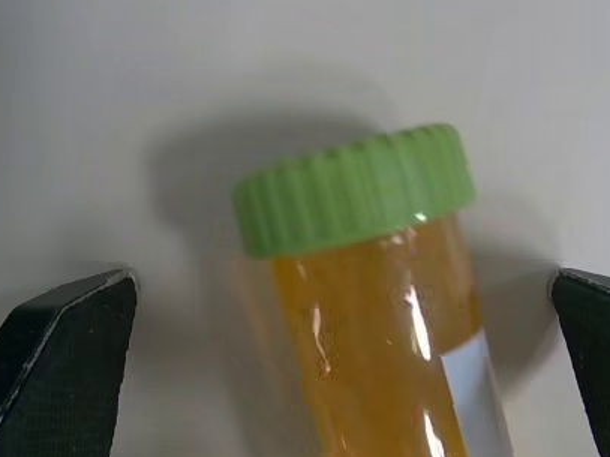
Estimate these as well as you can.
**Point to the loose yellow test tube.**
column 388, row 402

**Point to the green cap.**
column 354, row 191

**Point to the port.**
I don't see a port.

